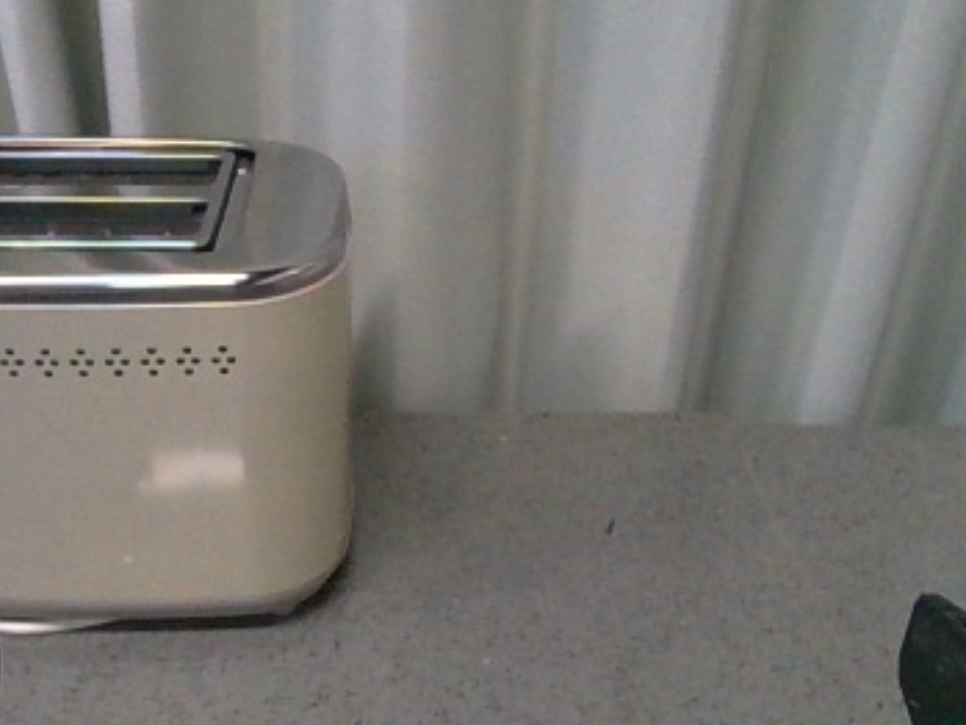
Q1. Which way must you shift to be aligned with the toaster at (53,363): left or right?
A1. It's left for the toaster at (53,363).

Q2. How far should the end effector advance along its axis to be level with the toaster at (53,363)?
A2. Approx. 0.291 metres.

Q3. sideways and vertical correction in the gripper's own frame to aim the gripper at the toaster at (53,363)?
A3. You'd move 0.117 metres left and 0.137 metres down.

